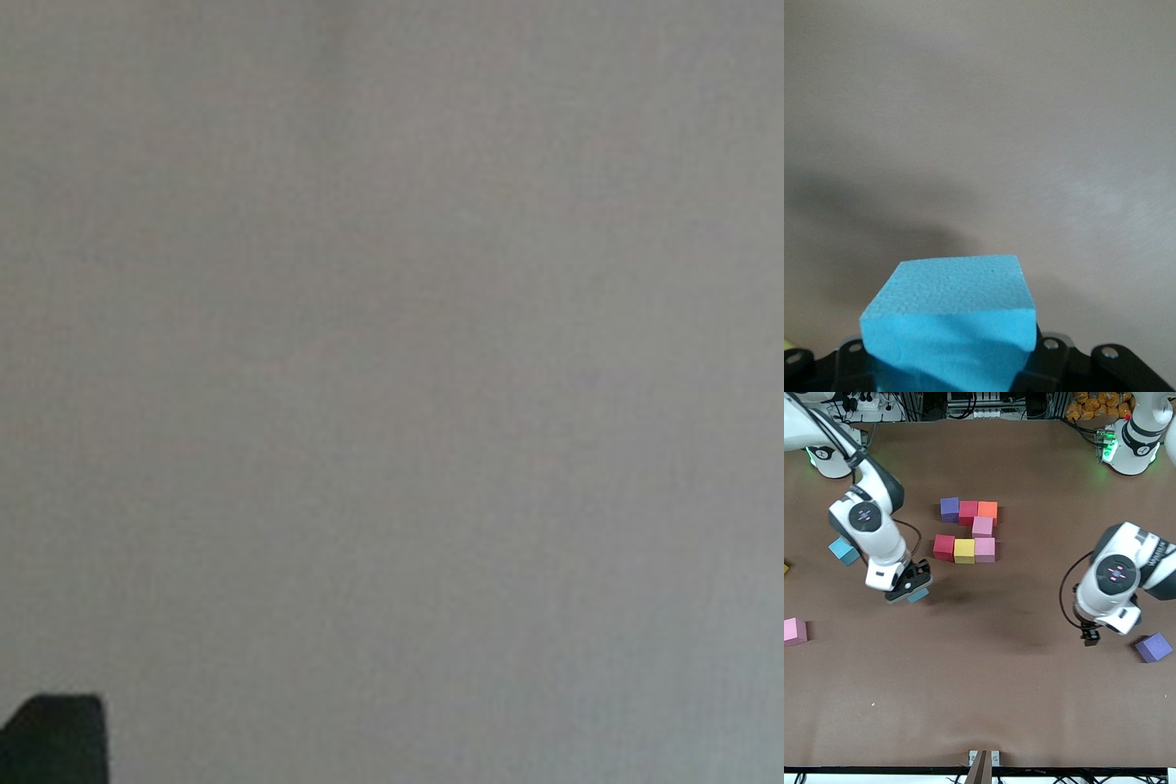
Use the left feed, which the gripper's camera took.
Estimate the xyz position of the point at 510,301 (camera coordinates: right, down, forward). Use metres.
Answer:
(0.023, -0.018, 0.292)

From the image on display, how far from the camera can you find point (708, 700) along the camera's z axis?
0.299 meters

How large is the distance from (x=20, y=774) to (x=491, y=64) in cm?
17.7

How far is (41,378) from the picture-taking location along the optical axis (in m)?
0.314

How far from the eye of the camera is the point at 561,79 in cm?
28.2

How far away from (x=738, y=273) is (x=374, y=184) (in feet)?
0.238

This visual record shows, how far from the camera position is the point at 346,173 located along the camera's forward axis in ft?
0.964

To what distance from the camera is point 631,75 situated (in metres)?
0.280

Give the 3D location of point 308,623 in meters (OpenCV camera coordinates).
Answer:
(-0.015, 0.045, 0.312)

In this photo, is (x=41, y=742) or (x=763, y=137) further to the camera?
(x=763, y=137)

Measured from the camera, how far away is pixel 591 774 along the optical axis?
1.005 feet

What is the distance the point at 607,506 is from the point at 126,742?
10.9 centimetres

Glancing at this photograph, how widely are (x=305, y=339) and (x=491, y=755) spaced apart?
9.0cm

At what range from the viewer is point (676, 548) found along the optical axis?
29.5cm

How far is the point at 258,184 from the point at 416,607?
89 mm

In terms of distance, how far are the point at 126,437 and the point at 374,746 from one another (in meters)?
0.079

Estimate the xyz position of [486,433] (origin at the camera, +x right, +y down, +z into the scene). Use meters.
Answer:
(0.019, 0.008, 0.298)

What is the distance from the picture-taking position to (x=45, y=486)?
0.318m

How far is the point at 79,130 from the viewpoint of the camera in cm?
30.3
